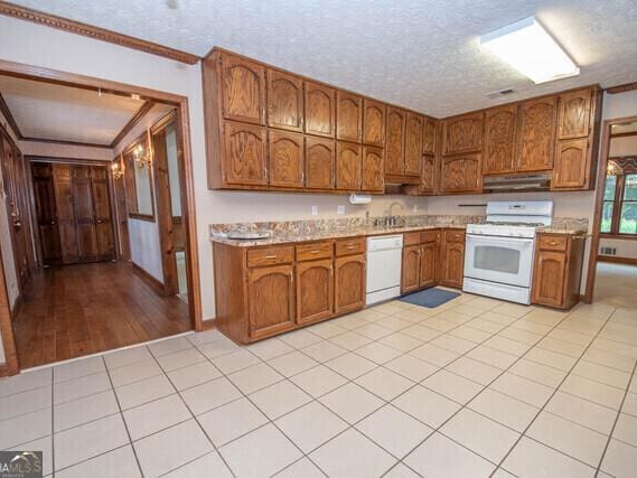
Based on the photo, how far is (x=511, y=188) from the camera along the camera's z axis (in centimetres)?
415

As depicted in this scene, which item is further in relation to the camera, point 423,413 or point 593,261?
point 593,261

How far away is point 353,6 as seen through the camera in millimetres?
2018

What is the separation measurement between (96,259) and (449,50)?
7581 millimetres

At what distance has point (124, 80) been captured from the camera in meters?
2.50

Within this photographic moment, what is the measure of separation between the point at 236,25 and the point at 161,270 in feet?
10.6

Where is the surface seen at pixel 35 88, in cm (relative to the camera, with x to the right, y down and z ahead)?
(-309, -164, 341)

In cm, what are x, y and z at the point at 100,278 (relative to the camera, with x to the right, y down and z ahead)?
(-371, 67, 529)

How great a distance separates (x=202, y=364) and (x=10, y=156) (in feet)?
15.6

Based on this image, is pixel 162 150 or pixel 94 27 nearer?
pixel 94 27

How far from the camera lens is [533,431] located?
1704 mm

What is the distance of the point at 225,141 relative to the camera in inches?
106

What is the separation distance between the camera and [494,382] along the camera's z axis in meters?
2.17

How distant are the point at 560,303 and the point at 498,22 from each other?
3018 millimetres

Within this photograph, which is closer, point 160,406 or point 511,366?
point 160,406

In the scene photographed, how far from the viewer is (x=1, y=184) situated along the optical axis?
3.67 meters

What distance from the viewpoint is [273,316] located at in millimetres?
2834

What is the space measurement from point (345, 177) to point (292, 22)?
1737 mm

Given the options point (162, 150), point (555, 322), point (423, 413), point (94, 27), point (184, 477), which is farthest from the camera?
point (162, 150)

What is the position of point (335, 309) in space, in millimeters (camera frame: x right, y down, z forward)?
(180, 752, 3308)

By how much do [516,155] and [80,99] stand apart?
17.8 ft

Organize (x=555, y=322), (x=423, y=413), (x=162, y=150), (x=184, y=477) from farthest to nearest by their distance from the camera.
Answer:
1. (x=162, y=150)
2. (x=555, y=322)
3. (x=423, y=413)
4. (x=184, y=477)

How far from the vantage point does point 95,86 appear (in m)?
2.39
